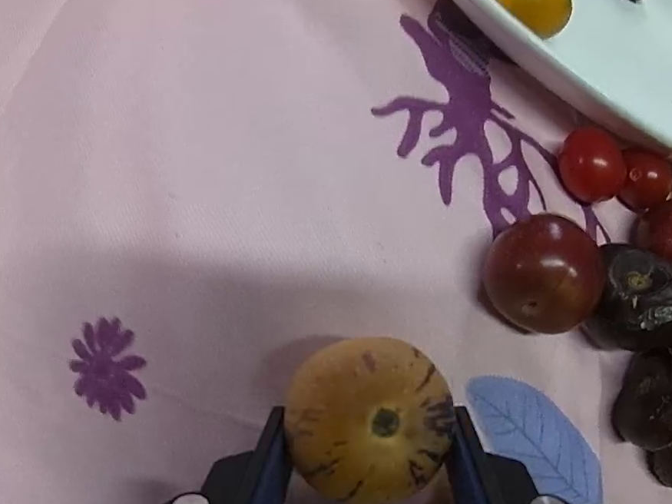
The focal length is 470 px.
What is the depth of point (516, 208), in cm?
16.8
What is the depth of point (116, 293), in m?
0.129
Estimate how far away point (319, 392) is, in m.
0.101
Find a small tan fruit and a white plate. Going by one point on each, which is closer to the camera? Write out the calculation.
Small tan fruit: pixel (369, 405), depth ≈ 9.8 cm
White plate: pixel (655, 68), depth ≈ 22.7 cm
Depths: 9.8 < 22.7
Answer: small tan fruit
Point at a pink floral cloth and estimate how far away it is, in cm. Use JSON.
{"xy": [126, 134], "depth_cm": 14.2}
